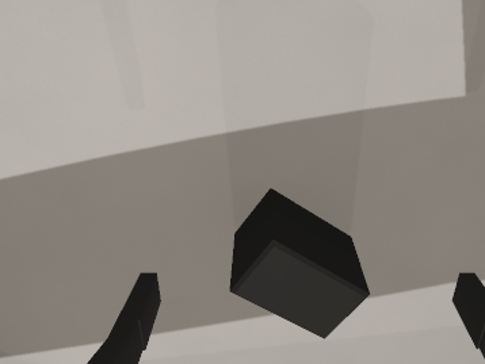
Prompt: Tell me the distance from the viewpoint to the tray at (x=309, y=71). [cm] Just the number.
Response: 14.8

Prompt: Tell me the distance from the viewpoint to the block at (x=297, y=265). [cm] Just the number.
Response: 14.0

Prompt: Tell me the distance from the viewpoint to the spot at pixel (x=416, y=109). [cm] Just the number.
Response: 15.3

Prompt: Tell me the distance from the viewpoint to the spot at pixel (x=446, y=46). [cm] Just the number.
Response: 14.2

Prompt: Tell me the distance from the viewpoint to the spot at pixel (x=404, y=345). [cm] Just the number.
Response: 20.8

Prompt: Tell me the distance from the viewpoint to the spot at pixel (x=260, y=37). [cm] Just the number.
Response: 14.4

